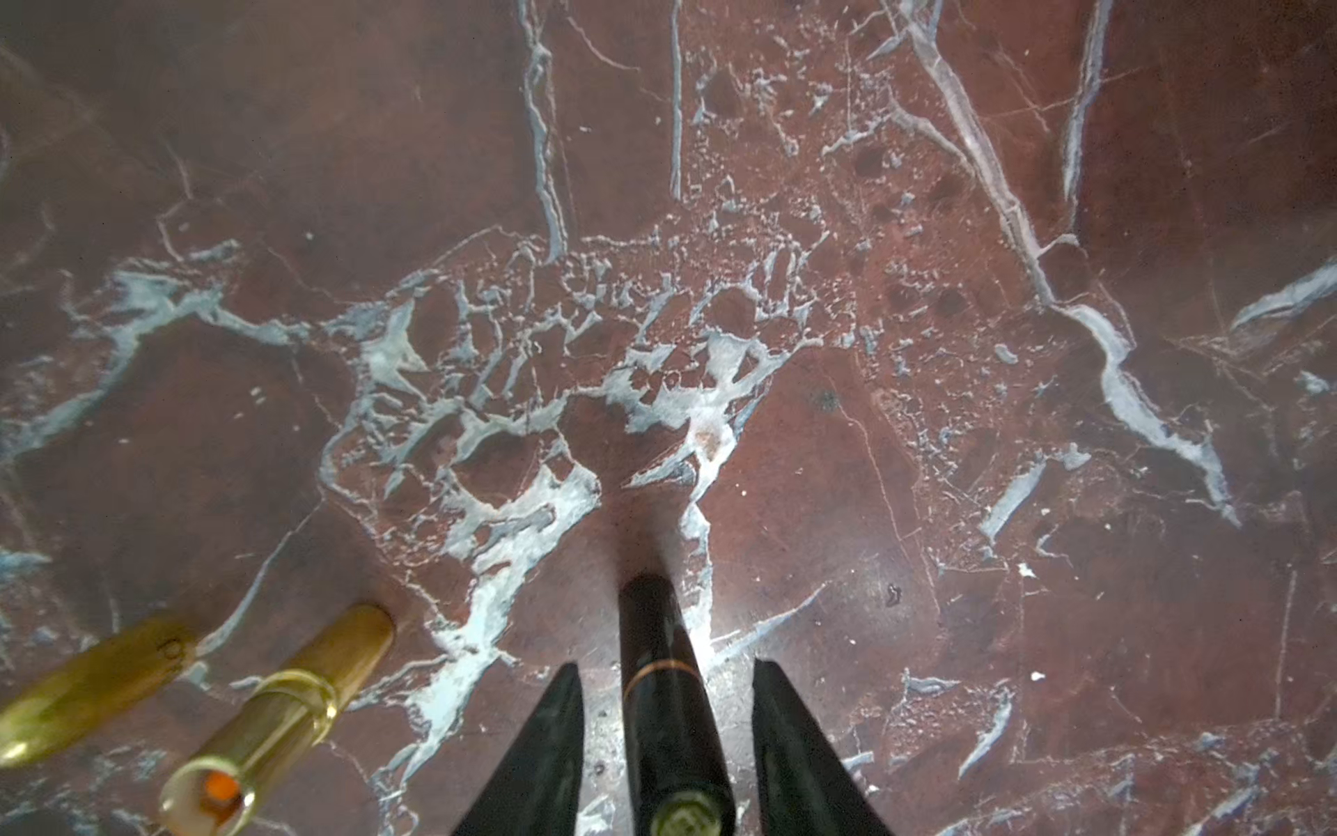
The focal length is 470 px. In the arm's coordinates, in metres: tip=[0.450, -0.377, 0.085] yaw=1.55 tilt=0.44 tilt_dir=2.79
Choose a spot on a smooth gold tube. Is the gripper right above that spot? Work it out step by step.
Smooth gold tube: at (220, 785)
Going straight down, the gripper lands at: (641, 571)
Gap right in the picture: about -0.091 m
Gap up in the picture: about -0.019 m
Picture right, in the arm's axes = (cos(yaw), sin(yaw)) = (cos(1.55), sin(1.55)) = (0.021, 1.000)
Picture up, in the arm's axes = (-sin(yaw), cos(yaw)) = (-1.000, 0.021)
Move = gap right * picture right + gap up * picture up = -0.091 * (0.021, 1.000) + (-0.019) * (-1.000, 0.021) = (0.017, -0.091) m
Goal = tip + move = (0.450, -0.377) + (0.017, -0.091) = (0.467, -0.468) m
Distance to move = sqrt(0.017^2 + (-0.091)^2) = 0.093 m
Lined up (within 0.02 m)? 0.093 >= 0.02, so no
